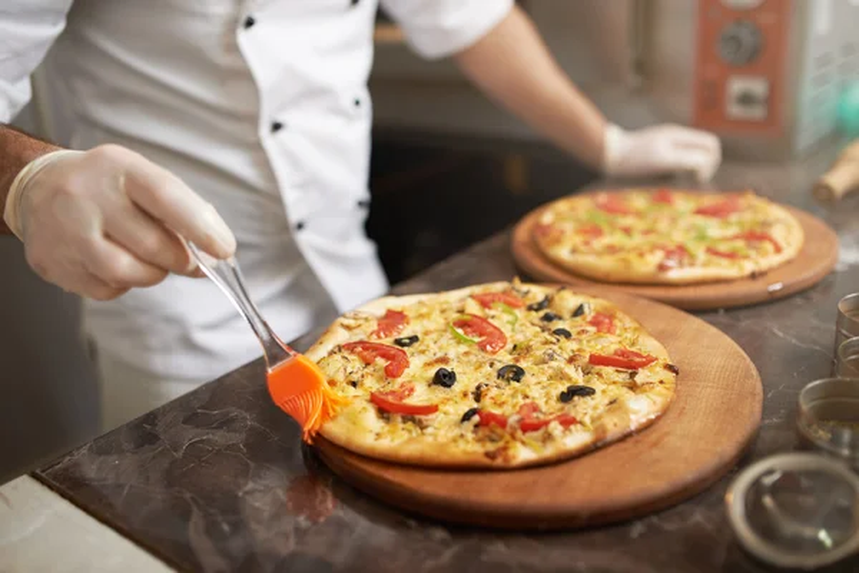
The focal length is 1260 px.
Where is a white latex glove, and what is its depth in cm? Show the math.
Position in the image: (660, 152)
Endpoints: (604, 151), (720, 153)
Size in the image = sqrt((720 - 604)^2 + (153 - 151)^2) = 116 px
Real size ≈ 14.5 cm
Distance from the camera = focal length * real size / size in the image = 1260 * 14.5 / 116 = 157.5 cm
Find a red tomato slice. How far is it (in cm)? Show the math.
Position in the image: (622, 360)
Endpoints: (587, 360), (654, 360)
Size in the image = 654 - 587 = 67 px
Real size ≈ 5.5 cm
Distance from the camera = focal length * real size / size in the image = 1260 * 5.5 / 67 = 103.4 cm
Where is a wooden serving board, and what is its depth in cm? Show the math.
Position in the image: (609, 469)
Endpoints: (390, 503), (759, 391)
Size in the image = sqrt((759 - 390)^2 + (503 - 391)^2) = 386 px
Real size ≈ 28.0 cm
Distance from the camera = focal length * real size / size in the image = 1260 * 28.0 / 386 = 91.4 cm
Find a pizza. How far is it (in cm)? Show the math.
Position in the image: (490, 376)
Endpoints: (327, 378), (676, 370)
Size in the image = sqrt((676 - 327)^2 + (378 - 370)^2) = 349 px
Real size ≈ 28.5 cm
Distance from the camera = focal length * real size / size in the image = 1260 * 28.5 / 349 = 102.9 cm
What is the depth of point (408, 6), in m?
1.496
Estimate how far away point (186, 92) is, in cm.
128.7
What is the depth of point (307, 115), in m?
1.358
